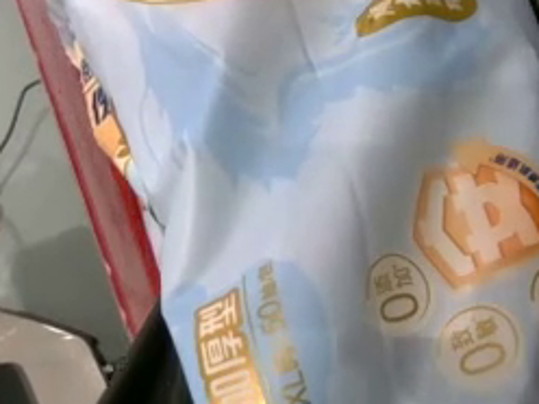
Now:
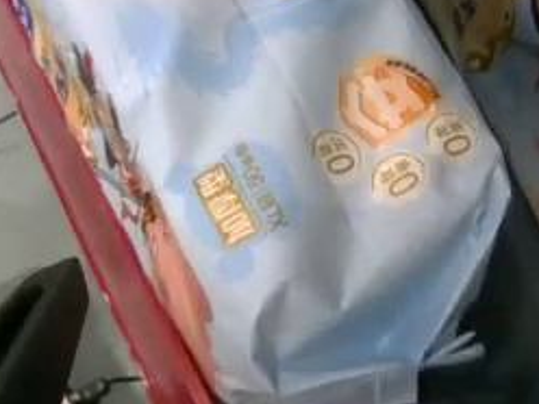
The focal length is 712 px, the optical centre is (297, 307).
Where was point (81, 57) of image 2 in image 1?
[105, 94]
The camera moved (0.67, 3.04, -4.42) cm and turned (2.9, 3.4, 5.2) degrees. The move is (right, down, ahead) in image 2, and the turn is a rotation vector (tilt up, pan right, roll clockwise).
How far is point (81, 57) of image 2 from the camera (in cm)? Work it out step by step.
Same point in image 1: (105, 94)
Lens distortion: small
Corrected for the turn = (105, 94) rotated by (-2.9, -3.4, -5.2) degrees = (45, 149)
Shift in y = 149 - 57 = 92 px
Pixels from centre = 149 - 307 = -158 px
Depth = (focal length * move down - pixels from centre * move ahead) / shift = (712 * 3.04 - (-158) * (-4.42)) / 92 = (2164.48 - 698.36) / 92 = 1466.12 / 92 = 15.9 cm
